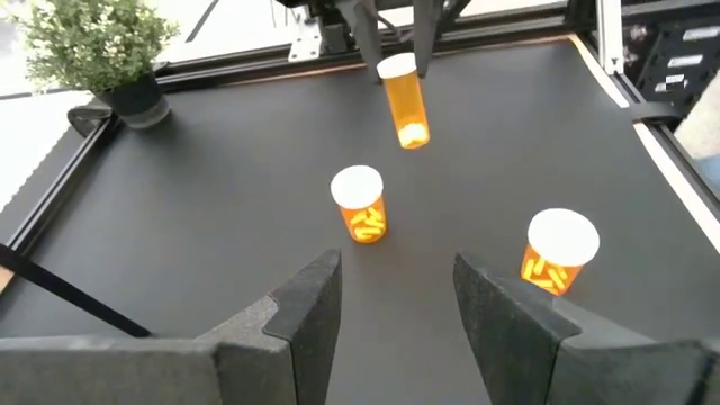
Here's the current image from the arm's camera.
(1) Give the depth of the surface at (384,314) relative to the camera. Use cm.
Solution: The surface at (384,314) appears at a camera distance of 31.5 cm.
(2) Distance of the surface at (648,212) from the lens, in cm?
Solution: The surface at (648,212) appears at a camera distance of 33.4 cm.
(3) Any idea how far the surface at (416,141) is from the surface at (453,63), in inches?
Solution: The actual distance between the surface at (416,141) and the surface at (453,63) is close to 13.2 in.
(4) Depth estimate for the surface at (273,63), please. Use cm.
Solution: The surface at (273,63) lies at roughly 60.9 cm from the camera.
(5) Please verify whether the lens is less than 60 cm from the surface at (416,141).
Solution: yes
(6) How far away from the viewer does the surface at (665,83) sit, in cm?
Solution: Along the camera's viewing axis, the surface at (665,83) is 57.7 cm out.
